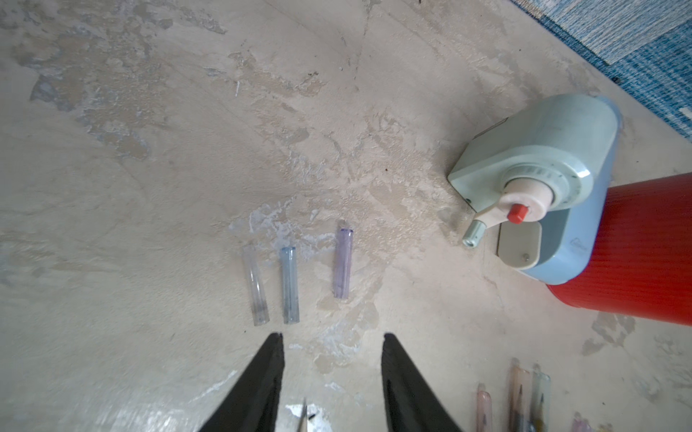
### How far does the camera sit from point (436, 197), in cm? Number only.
21.2

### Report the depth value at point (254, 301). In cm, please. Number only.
15.7

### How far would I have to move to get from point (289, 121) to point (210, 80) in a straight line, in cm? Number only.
6.1

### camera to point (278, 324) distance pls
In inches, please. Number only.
6.3

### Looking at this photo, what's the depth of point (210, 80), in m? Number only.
0.175

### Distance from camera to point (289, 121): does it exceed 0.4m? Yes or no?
no

